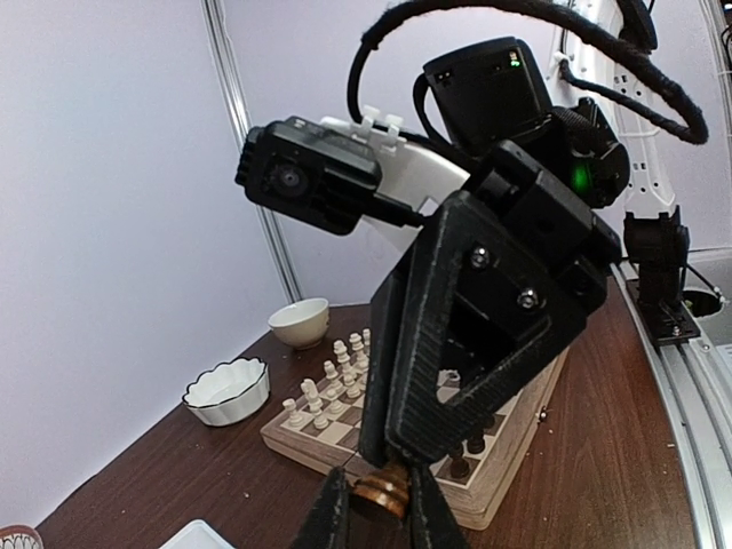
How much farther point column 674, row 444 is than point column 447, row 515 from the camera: 18.2 cm.
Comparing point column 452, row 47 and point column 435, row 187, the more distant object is point column 452, row 47.
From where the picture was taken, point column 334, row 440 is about 37.6 cm away.
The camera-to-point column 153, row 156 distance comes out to 63.2 cm.
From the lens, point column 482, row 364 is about 14.2 cm away.
